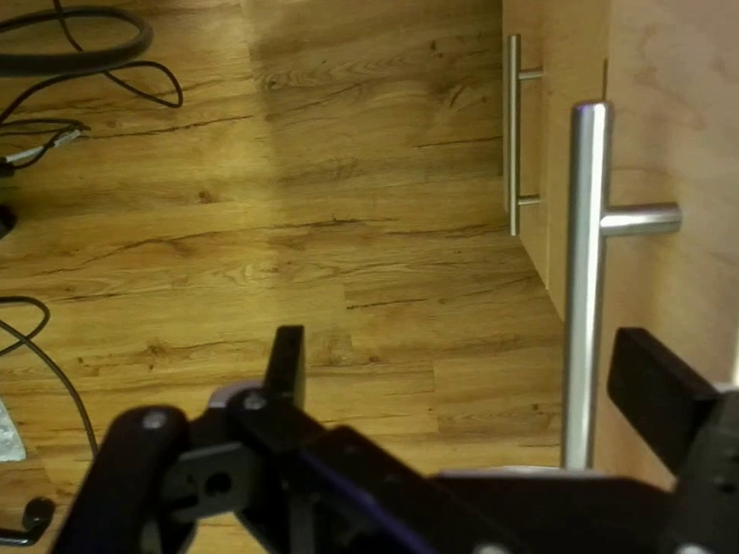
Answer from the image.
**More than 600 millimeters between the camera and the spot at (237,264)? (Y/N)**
Y

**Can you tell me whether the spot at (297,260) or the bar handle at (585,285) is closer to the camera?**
the bar handle at (585,285)

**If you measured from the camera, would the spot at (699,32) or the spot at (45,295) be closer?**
the spot at (699,32)

